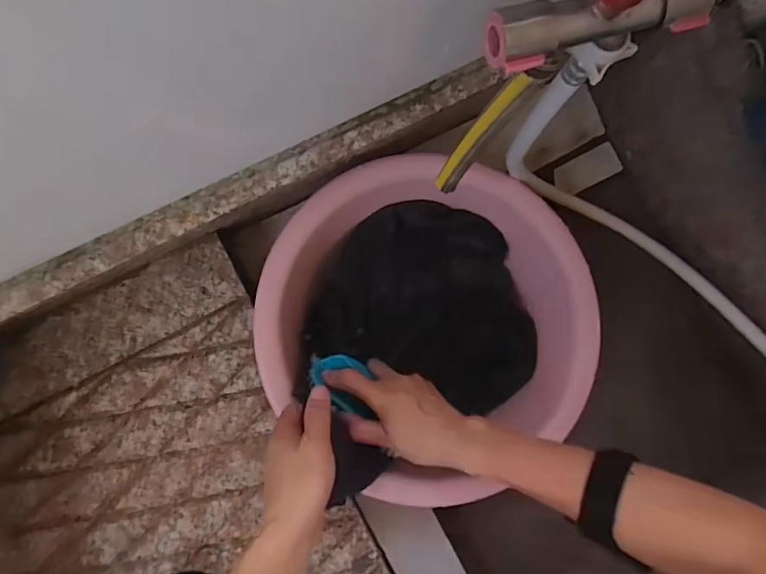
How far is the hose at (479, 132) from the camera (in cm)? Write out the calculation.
Edges: (527, 74), (438, 189)
Actual size ≈ 10.6 cm
Apparent size = sqrt((527 - 438)^2 + (189 - 74)^2) = 145 px
Focal length ≈ 500 px
Distance from the camera = focal length * actual size / apparent size = 500 * 10.6 / 145 = 36.6 cm
